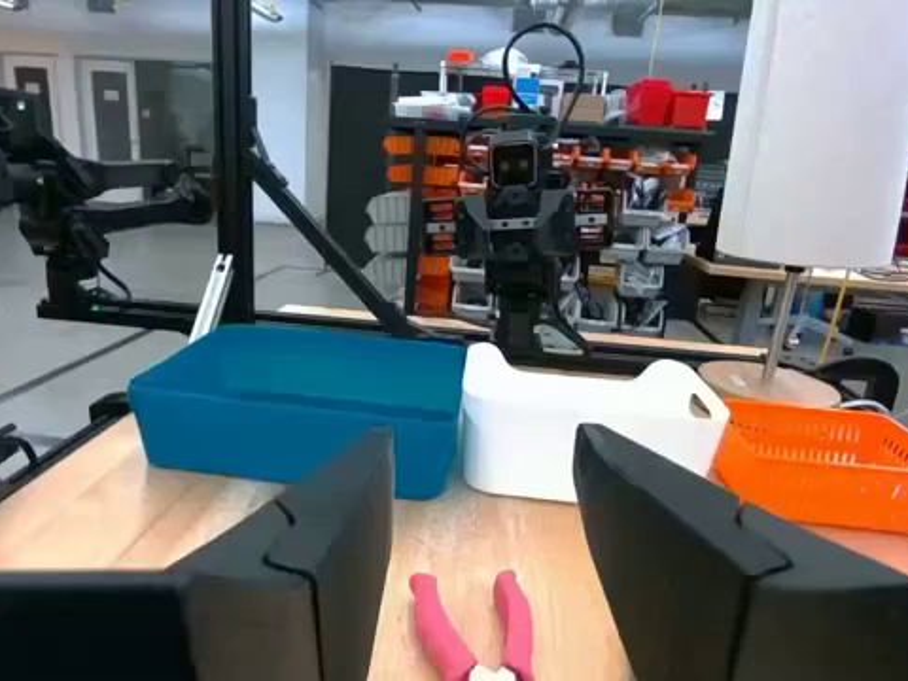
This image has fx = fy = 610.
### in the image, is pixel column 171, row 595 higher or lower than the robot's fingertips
Pixel column 171, row 595 is lower in the image.

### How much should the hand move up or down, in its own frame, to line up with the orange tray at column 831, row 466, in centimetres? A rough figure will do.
In the gripper frame, the vertical correction needed to align with the orange tray at column 831, row 466 is 18 cm down.

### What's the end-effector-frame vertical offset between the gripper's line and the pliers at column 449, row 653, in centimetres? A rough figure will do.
From the hand camera's perspective, the pliers at column 449, row 653 are offset from the gripper centerline by 19 cm down.

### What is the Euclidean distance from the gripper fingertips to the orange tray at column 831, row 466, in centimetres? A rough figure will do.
The gap from the gripper tips to the orange tray at column 831, row 466 is around 42 cm.

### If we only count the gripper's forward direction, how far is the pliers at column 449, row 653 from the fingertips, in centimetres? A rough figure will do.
Looking down the gripper's axis, the fingertips are behind the pliers at column 449, row 653 by 13 cm.

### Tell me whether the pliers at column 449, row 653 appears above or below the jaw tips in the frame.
In the frame, the pliers at column 449, row 653 is below the jaw tips.

